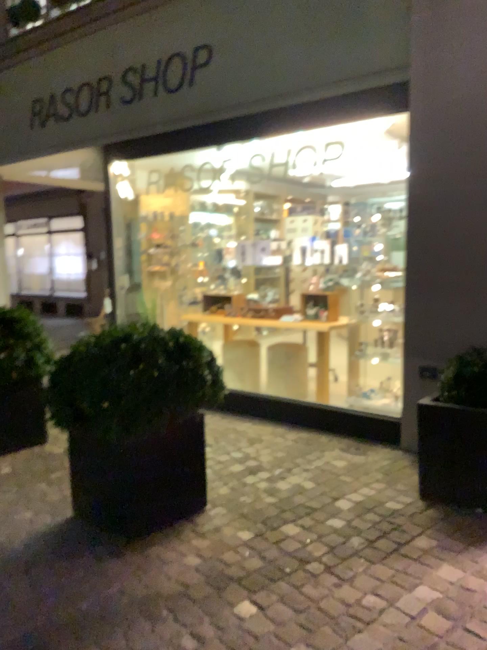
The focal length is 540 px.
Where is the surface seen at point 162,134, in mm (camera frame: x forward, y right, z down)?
(4730, -697, -1592)

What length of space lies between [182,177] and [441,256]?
241 cm

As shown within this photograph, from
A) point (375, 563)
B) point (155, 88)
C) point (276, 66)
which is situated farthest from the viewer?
point (155, 88)

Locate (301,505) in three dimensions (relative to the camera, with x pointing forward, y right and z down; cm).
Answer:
(279, 30, 96)

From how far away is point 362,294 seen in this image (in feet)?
15.6

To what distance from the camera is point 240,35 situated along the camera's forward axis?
4113 mm

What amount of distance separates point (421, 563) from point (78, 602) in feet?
4.48

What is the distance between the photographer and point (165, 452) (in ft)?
8.64

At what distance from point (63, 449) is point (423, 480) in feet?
7.81

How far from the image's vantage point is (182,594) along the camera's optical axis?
208 cm

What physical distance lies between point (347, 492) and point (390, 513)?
0.99 ft

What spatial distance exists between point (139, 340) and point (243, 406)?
2.21 metres

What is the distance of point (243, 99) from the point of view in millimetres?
4121

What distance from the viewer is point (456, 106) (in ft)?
10.4

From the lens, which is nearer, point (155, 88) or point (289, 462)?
point (289, 462)

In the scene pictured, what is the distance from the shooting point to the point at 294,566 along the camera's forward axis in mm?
2240

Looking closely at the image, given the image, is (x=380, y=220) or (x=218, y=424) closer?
(x=218, y=424)

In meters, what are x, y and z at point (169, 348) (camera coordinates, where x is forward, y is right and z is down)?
(2.50, -0.33, 0.14)

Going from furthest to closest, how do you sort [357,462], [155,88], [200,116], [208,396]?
[155,88] → [200,116] → [357,462] → [208,396]

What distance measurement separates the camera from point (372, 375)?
4691mm

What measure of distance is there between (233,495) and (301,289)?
94.7 inches

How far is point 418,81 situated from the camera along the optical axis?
331 centimetres
